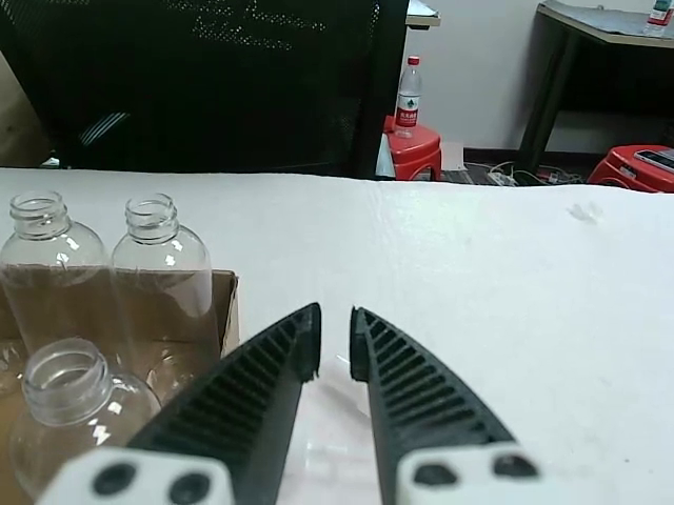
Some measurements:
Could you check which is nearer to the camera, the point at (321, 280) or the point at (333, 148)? The point at (321, 280)
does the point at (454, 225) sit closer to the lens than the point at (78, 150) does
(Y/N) Y
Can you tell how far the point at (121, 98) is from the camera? 0.58 meters
